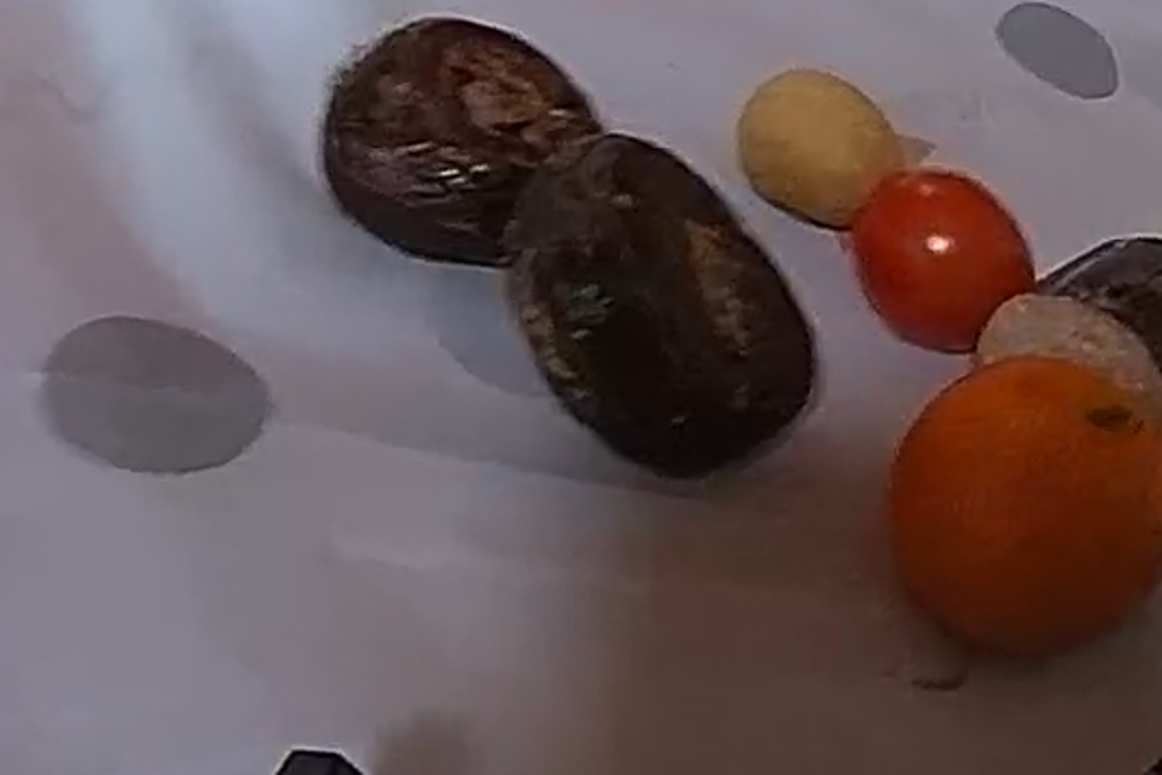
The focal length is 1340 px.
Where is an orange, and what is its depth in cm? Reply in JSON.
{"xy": [1030, 482], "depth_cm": 16.0}
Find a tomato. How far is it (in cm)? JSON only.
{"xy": [932, 247], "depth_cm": 20.4}
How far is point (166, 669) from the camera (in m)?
0.14
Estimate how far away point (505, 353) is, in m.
0.19
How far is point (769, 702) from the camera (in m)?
0.16
